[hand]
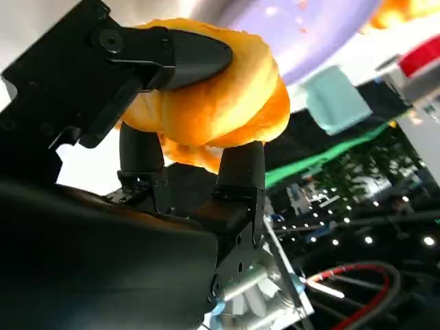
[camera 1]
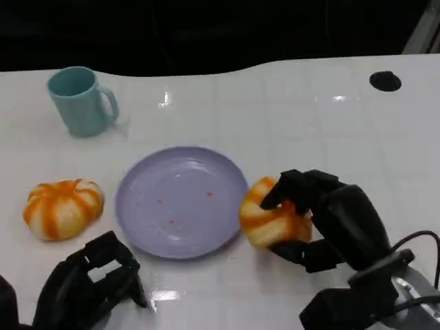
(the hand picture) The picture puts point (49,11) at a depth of one hundred forty-two millimetres.
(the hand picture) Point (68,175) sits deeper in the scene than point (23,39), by one hundred ninety-four millimetres.
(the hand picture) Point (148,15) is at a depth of one hundred seventy-two millimetres.
